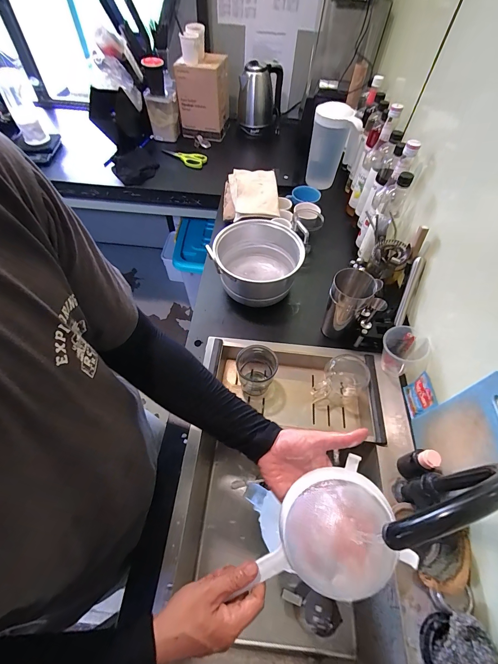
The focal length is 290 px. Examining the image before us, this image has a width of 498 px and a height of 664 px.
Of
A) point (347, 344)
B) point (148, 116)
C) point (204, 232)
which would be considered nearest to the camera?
point (347, 344)

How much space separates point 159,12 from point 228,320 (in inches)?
46.00

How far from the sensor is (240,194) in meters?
0.914

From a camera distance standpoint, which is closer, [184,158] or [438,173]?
[438,173]

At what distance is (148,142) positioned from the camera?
1218 millimetres

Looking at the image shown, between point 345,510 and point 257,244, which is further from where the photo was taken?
point 257,244

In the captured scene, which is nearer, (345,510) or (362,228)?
(345,510)

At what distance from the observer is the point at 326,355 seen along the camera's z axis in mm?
698

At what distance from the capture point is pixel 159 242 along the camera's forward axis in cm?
201.5

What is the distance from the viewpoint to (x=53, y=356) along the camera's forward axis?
232 mm

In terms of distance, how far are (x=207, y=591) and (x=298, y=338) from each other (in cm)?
50.9

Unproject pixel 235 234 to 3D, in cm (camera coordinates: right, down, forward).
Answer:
(-3.8, -27.4, 82.1)

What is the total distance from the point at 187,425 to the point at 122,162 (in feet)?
3.379

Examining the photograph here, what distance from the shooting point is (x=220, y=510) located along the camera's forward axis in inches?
27.97

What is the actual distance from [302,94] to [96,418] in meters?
1.562

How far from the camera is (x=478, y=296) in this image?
954mm

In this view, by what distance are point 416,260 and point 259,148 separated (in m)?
1.065

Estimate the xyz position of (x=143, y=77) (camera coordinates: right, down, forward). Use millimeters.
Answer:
(-382, -925, 1063)

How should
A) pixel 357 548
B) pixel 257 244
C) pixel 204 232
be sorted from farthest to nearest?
pixel 204 232, pixel 257 244, pixel 357 548

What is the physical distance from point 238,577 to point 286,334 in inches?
19.38

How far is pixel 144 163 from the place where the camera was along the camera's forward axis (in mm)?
1151

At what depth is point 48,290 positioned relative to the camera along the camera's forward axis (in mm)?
231

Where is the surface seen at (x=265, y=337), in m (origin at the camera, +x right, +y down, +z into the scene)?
(0.041, 0.014, 0.731)
